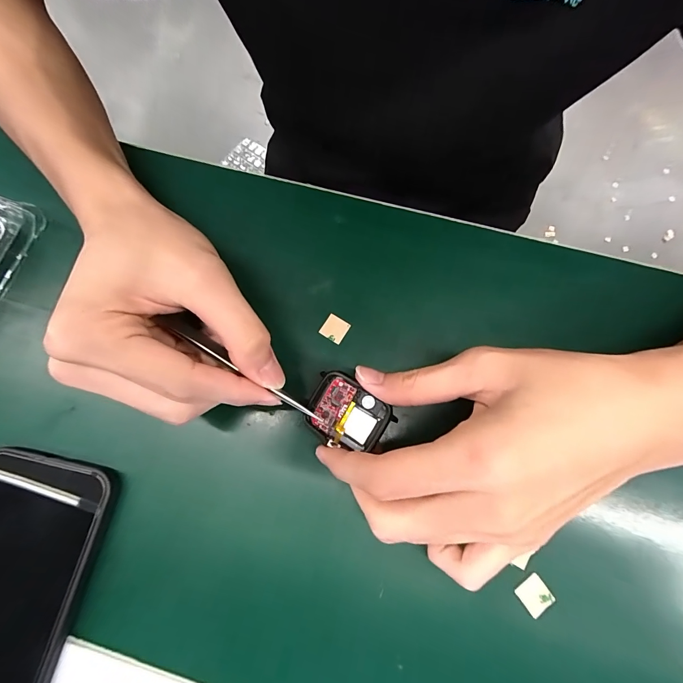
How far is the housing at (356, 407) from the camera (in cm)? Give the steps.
Endpoints: (313, 393), (378, 441)
Actual size: about 4.5 cm
Size in pixels = sqrt((378 - 313)^2 + (441 - 393)^2) = 81 px
Focal length: about 350 px
Distance = focal length * actual size / size in pixels = 350 * 4.5 / 81 = 19.4 cm
